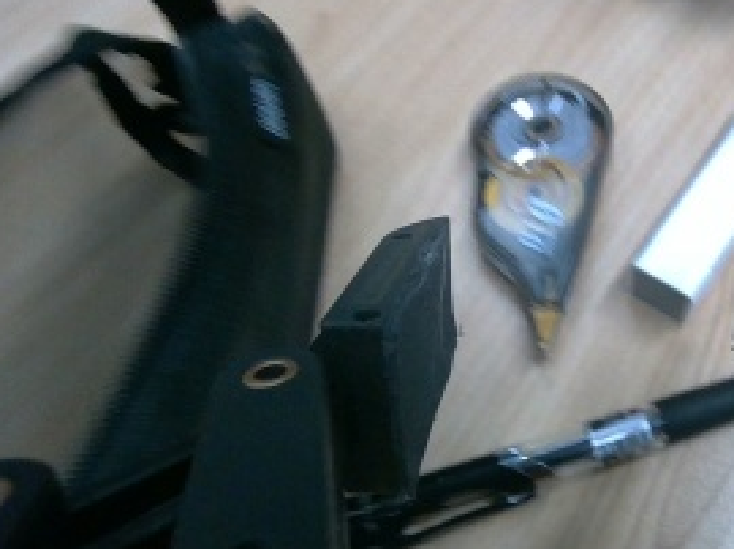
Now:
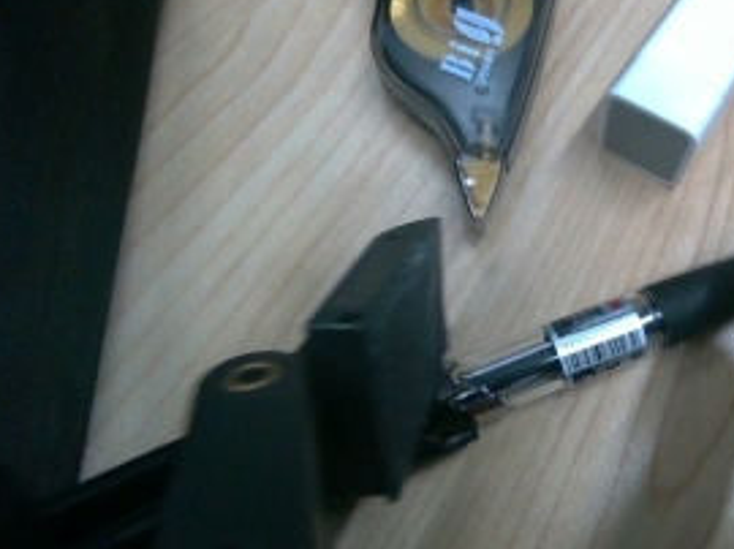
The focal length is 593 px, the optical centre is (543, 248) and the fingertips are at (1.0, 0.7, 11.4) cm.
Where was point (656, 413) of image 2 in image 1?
[662, 490]
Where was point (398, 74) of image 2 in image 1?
[489, 243]
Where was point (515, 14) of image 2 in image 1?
[570, 201]
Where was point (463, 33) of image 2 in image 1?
[534, 216]
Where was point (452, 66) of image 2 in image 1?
[525, 240]
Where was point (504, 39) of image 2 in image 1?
[562, 220]
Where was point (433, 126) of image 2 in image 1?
[513, 280]
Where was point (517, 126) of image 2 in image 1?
[570, 278]
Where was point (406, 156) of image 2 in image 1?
[494, 300]
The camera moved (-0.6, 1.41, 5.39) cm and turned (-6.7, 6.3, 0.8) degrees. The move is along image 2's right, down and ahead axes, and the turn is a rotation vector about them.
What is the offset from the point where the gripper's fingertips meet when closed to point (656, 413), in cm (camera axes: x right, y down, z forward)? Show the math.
Match in image 1: (662, 490)
Lens distortion: small
With the camera's turn undone = (662, 490) rotated by (6.7, -6.3, -0.8) degrees = (595, 408)
Parallax in x = 595 - 656 = -61 px
Pixels from centre = 595 - 543 = 52 px
Depth = (focal length * move right - pixels from centre * move ahead) / parallax = (593 * (-0.6) - 52 * 5.39) / (-61) = (-355.8 - 280.28) / (-61) = -636.08 / (-61) = 10.4 cm
Right of the camera = (x - centre x) * depth / focal length = (656 - 543) * 10.4 / 593 = 2.0 cm
Down from the camera = (y - centre y) * depth / focal length = (413 - 248) * 10.4 / 593 = 2.9 cm
From the fingertips = (right, down, depth) - fingertips = (2.0, 2.9, 10.4) - (1.0, 0.7, 11.4) = (1.0, 2.2, -1.0) cm
Between the fingers? maybe
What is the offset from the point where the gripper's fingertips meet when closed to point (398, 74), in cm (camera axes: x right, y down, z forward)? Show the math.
Match in image 1: (489, 243)
Lens distortion: small
With the camera's turn undone = (489, 243) rotated by (6.7, -6.3, -0.8) degrees = (421, 174)
Parallax in y = 174 - 74 = 100 px
Pixels from centre = 174 - 248 = -74 px
Depth = (focal length * move down - pixels from centre * move ahead) / parallax = (593 * 1.41 - (-74) * 5.39) / 100 = (836.13 - (-398.86)) / 100 = 1234.99 / 100 = 12.3 cm
Right of the camera = (x - centre x) * depth / focal length = (398 - 543) * 12.3 / 593 = -3.0 cm
Down from the camera = (y - centre y) * depth / focal length = (74 - 248) * 12.3 / 593 = -3.6 cm
From the fingertips = (right, down, depth) - fingertips = (-3.0, -3.6, 12.3) - (1.0, 0.7, 11.4) = (-4.0, -4.3, 0.9) cm
Between the fingers? no
